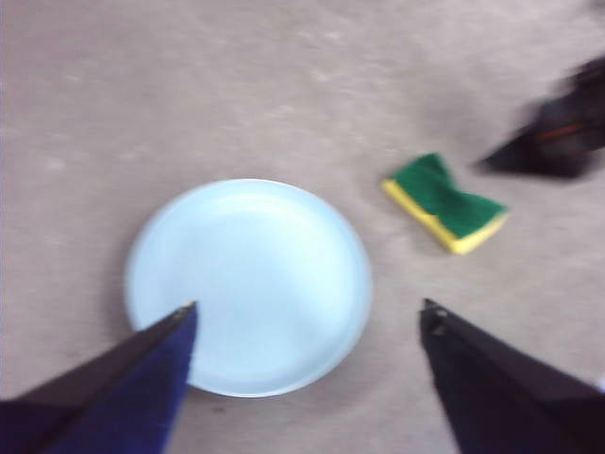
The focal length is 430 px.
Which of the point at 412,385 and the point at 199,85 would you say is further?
the point at 199,85

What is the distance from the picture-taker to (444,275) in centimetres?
42.1

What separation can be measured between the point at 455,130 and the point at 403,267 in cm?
21.5

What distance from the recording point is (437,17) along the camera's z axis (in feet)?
2.168

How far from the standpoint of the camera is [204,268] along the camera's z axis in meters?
0.390

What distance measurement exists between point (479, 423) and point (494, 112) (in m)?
0.542

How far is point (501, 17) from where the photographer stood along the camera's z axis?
682 mm

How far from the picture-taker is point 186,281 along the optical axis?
1.252ft

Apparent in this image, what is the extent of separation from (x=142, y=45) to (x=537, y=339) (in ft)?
1.826

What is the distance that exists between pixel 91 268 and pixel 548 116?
418mm

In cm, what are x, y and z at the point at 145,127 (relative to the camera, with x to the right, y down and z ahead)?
(-17.2, -10.9, 47.9)

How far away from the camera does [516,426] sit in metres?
0.083

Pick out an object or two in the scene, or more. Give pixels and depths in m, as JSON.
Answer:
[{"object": "sponge", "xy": [444, 200], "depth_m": 0.433}]

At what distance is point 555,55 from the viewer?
0.643 meters

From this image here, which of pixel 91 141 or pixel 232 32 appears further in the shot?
pixel 232 32

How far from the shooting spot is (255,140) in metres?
0.487

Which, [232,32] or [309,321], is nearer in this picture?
[309,321]

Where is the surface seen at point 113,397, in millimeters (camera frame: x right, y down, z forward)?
(-37, 33, 85)
